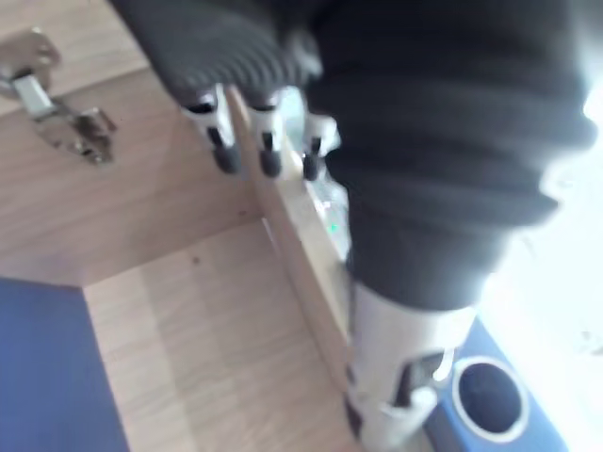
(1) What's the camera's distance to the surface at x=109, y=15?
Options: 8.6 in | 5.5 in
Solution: 5.5 in
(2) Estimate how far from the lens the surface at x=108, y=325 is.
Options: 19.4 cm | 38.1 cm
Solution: 38.1 cm
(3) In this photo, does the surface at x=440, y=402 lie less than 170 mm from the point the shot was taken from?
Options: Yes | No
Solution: Yes
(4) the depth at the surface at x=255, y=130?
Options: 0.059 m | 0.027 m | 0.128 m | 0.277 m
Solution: 0.128 m
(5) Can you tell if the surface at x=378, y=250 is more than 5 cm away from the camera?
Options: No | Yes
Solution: Yes
